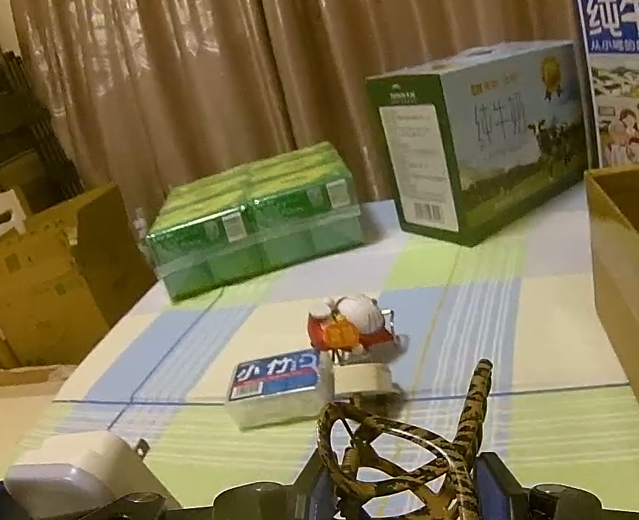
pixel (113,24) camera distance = 1707 mm.
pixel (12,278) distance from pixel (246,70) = 925 mm.
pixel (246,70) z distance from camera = 1681 mm.
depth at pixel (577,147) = 705 mm.
